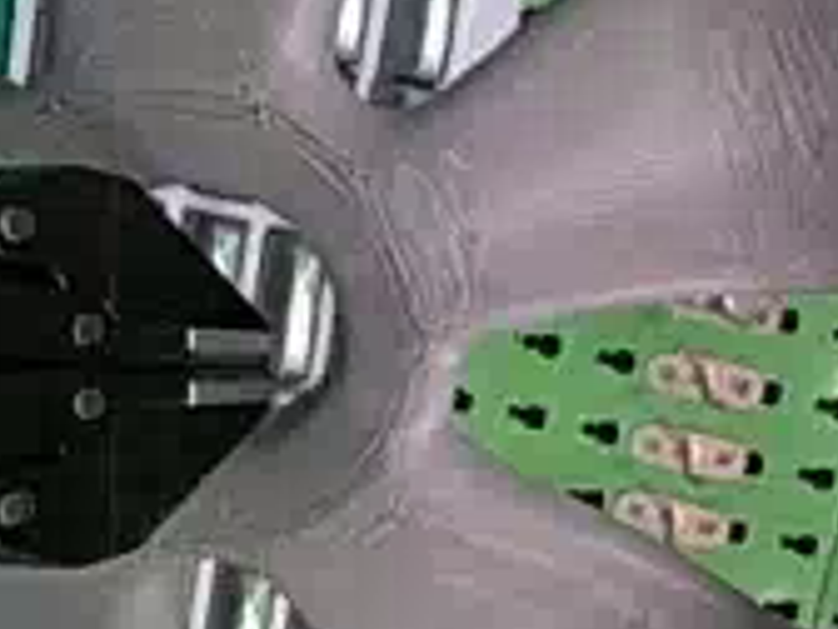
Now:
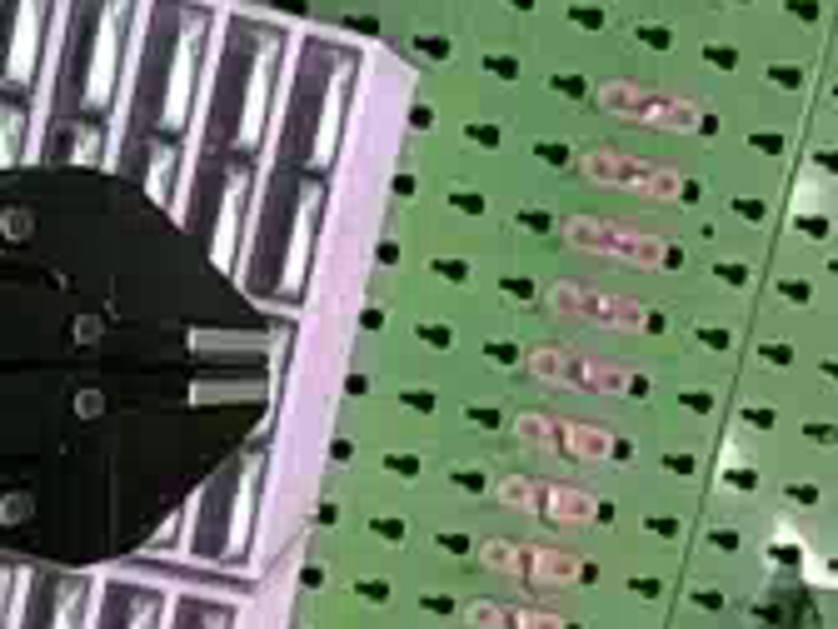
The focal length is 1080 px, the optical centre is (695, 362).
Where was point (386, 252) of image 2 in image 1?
hidden
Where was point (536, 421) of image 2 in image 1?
[673, 365]
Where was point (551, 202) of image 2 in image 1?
hidden
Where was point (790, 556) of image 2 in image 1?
out of view
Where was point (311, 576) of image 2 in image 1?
hidden
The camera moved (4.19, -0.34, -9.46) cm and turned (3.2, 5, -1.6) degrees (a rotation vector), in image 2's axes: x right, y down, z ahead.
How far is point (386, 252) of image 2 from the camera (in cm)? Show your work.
Match in image 1: hidden, so can't triangulate
Depth by eye: about 78.7 cm
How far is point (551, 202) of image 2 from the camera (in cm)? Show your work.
Match in image 1: hidden, so can't triangulate
Depth by eye: about 78.4 cm
